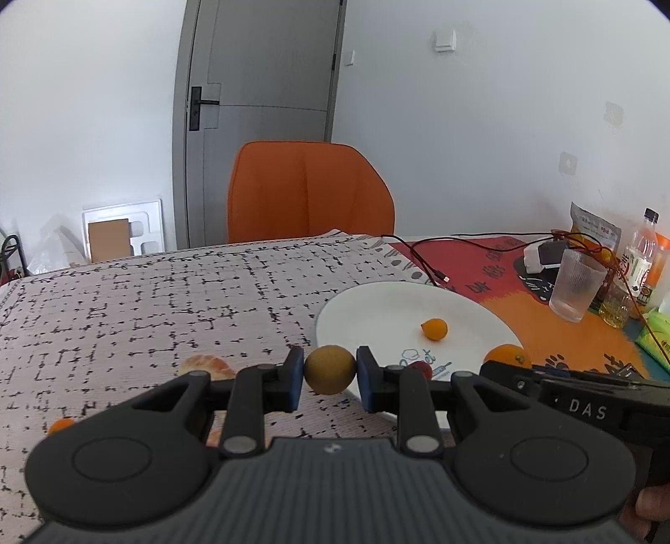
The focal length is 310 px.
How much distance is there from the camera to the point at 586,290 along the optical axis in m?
0.369

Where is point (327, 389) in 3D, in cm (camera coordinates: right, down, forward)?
(-0.2, 4.8, 13.1)

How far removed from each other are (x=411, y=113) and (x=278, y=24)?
93.5cm

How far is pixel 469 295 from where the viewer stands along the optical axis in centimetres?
43.7

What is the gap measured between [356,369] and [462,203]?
3.218 ft

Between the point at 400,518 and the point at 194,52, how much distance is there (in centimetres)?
174.5

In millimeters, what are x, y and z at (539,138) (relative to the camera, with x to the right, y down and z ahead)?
(564, -388, 653)

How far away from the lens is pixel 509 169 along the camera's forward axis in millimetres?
768

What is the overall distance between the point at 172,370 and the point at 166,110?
1520mm

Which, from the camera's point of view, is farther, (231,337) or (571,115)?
(571,115)

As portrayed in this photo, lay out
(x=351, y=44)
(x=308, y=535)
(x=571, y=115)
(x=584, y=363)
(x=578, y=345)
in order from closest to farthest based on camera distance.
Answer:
1. (x=308, y=535)
2. (x=584, y=363)
3. (x=578, y=345)
4. (x=571, y=115)
5. (x=351, y=44)

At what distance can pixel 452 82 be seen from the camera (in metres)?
0.870

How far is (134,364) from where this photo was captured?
0.238 metres

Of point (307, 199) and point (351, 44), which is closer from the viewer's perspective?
point (307, 199)

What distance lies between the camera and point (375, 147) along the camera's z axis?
1.345 metres

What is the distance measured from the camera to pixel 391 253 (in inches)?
20.00

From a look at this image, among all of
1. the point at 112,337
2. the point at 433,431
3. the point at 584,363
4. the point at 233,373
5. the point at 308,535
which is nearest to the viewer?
the point at 308,535

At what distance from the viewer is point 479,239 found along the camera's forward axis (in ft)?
2.288

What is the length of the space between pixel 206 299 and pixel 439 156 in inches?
38.29

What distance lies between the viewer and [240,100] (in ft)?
4.509

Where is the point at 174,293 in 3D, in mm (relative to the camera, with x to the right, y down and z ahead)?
(-194, 15, 349)

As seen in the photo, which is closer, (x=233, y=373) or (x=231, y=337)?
(x=233, y=373)

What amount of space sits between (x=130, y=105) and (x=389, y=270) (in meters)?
1.530
